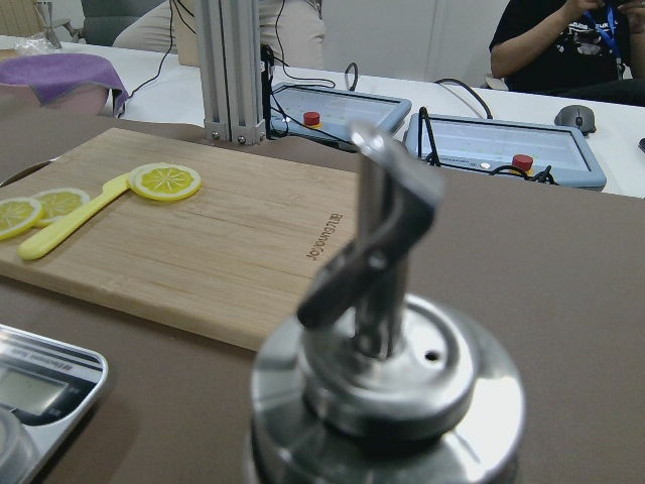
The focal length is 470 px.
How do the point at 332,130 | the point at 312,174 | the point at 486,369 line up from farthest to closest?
1. the point at 332,130
2. the point at 312,174
3. the point at 486,369

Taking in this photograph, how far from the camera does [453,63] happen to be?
86.22 inches

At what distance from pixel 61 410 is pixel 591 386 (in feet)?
0.98

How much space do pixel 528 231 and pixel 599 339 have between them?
0.419 feet

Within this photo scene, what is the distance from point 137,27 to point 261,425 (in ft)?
4.91

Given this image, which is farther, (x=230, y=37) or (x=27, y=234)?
(x=230, y=37)

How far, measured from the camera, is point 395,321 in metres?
0.16

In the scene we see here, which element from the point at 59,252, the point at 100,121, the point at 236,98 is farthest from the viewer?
the point at 100,121

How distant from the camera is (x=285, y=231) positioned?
1.247ft

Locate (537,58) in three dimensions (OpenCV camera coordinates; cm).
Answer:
(68.7, -58.4, 149.5)

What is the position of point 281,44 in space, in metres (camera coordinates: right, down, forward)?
(-0.115, -0.537, 1.278)

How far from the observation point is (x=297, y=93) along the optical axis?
0.94 metres

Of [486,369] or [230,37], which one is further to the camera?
[230,37]

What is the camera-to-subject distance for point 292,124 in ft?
2.62

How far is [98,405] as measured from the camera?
0.26 meters

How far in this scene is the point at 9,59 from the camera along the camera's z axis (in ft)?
2.76

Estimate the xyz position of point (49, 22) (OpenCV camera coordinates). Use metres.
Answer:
(-0.745, -0.593, 1.261)

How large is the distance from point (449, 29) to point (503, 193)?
75.43 inches

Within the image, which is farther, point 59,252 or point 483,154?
point 483,154

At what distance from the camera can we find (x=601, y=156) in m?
0.80

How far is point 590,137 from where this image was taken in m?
0.87

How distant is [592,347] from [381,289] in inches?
9.19

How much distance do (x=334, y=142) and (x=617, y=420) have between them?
584mm
